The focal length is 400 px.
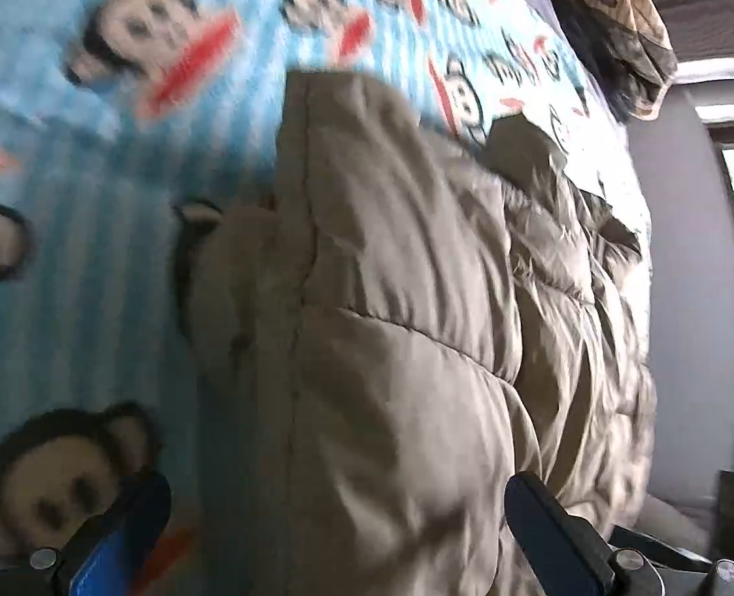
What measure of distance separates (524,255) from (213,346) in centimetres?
14.7

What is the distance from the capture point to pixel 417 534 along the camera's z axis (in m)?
0.090

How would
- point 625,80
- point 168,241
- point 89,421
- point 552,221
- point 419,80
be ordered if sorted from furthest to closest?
1. point 625,80
2. point 419,80
3. point 552,221
4. point 168,241
5. point 89,421

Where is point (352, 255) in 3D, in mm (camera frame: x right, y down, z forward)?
(-3, -10, 99)

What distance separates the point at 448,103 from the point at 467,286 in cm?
22.1

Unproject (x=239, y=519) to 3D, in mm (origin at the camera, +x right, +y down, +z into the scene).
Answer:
(-48, 83, 131)

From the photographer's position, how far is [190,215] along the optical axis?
137 millimetres

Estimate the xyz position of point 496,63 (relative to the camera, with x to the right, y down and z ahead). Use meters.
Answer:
(0.140, -0.254, 0.363)

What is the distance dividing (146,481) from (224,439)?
0.052 meters

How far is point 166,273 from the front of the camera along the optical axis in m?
0.127

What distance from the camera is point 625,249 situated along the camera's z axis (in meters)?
0.365

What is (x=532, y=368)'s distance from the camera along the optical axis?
0.168 metres

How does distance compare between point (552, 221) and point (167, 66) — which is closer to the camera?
point (167, 66)

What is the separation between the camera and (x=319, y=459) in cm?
8.7

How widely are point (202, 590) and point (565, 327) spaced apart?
20.0 centimetres

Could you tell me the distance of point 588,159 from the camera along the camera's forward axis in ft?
1.811

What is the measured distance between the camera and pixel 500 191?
181 mm

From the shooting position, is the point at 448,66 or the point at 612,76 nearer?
the point at 448,66

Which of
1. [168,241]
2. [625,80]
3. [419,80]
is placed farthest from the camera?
[625,80]

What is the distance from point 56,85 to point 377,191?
128mm

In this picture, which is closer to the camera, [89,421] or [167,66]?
[89,421]

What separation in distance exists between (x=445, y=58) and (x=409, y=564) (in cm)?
35.1

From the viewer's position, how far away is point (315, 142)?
0.114m
